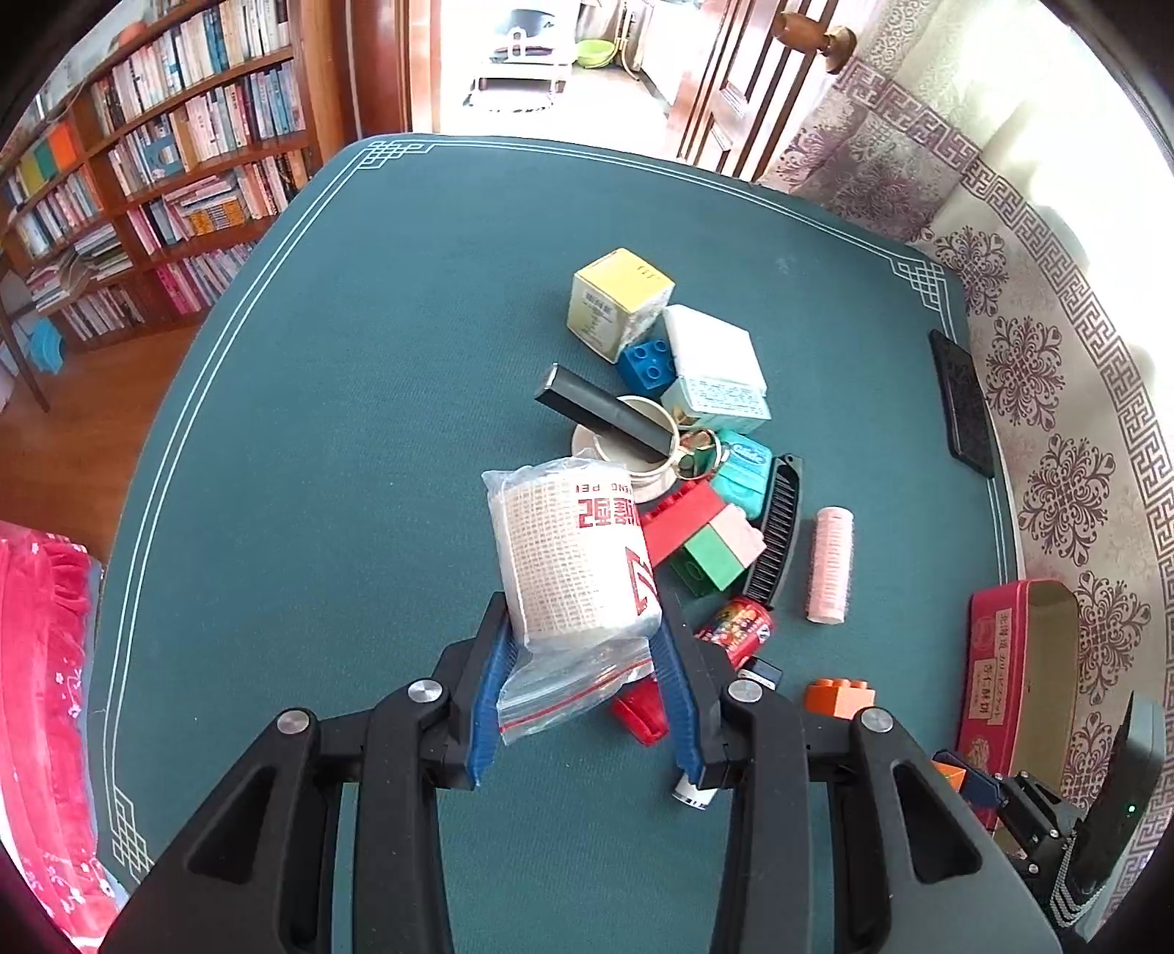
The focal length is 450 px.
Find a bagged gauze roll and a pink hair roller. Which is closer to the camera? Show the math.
Bagged gauze roll: at (572, 555), depth ≈ 10.1 cm
Pink hair roller: at (833, 521), depth ≈ 24.4 cm
Depths: 10.1 < 24.4
Closer: bagged gauze roll
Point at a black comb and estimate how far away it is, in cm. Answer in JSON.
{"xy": [780, 514], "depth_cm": 25.0}
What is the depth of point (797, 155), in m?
0.334
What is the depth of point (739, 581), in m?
0.243
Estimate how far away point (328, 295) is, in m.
0.278
